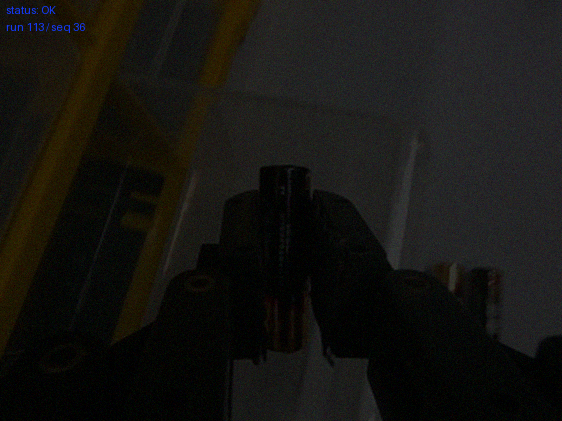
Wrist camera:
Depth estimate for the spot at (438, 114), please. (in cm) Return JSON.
{"result_cm": 24.3}
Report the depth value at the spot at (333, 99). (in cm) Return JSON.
{"result_cm": 25.0}
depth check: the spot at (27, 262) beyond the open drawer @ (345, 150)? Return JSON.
{"result": false}
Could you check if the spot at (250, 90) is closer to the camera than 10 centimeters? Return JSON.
{"result": false}
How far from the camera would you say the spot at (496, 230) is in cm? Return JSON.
{"result_cm": 22.0}
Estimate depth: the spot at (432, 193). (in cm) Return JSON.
{"result_cm": 22.8}
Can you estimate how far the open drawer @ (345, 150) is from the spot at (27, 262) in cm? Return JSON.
{"result_cm": 11.9}
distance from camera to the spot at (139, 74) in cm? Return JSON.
{"result_cm": 14.5}
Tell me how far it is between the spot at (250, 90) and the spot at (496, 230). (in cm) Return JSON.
{"result_cm": 17.1}
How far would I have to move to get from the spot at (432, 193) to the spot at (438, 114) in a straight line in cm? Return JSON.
{"result_cm": 5.2}
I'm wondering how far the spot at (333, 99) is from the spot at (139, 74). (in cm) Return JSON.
{"result_cm": 13.9}
